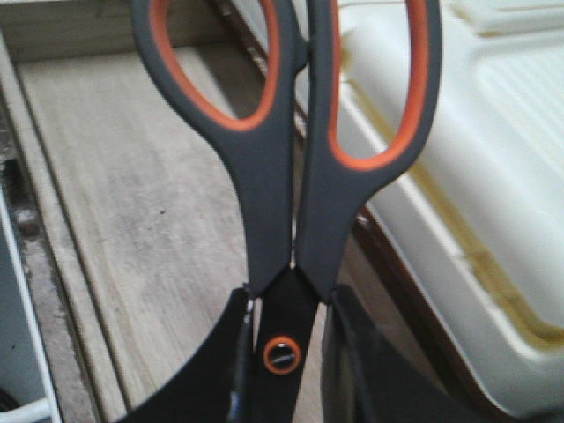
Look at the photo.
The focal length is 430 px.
Say the depth of pixel [507, 34]. [cm] Number only.
22.0
Pixel [58, 60] vs pixel [533, 182]: is the first one farther from the camera?
Yes
How far into the scene is pixel [77, 69], counting from the camera (cm)? Number only.
31.2
Along the viewing direction, how far away is pixel [84, 217] (cm)? Number only.
25.4
Work out how far pixel [106, 270] is from the camera's viewpoint. [cm] Number only.
24.1
